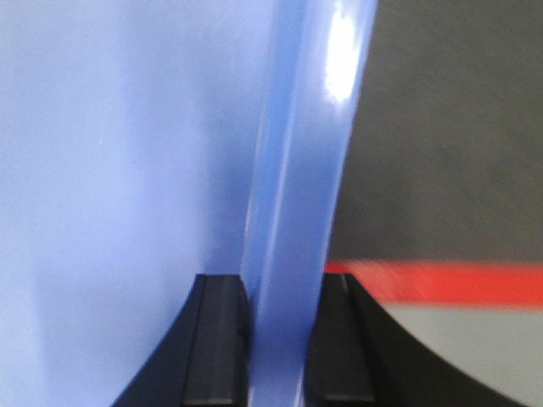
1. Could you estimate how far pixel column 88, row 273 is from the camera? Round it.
15 centimeters
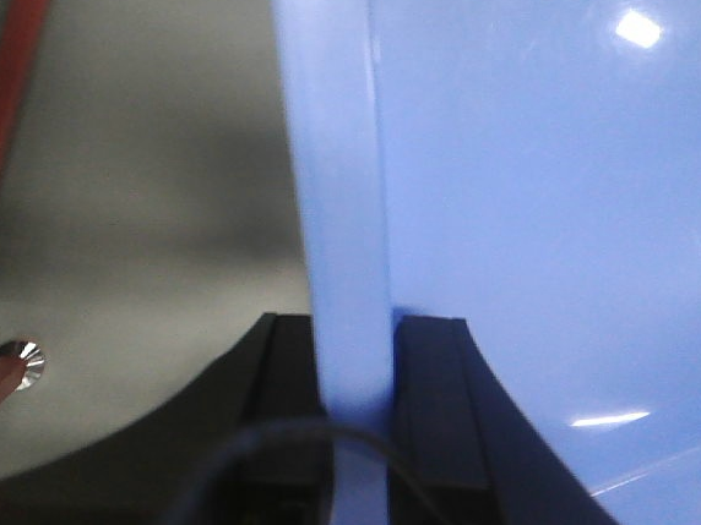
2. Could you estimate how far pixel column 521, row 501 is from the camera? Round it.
7 centimeters
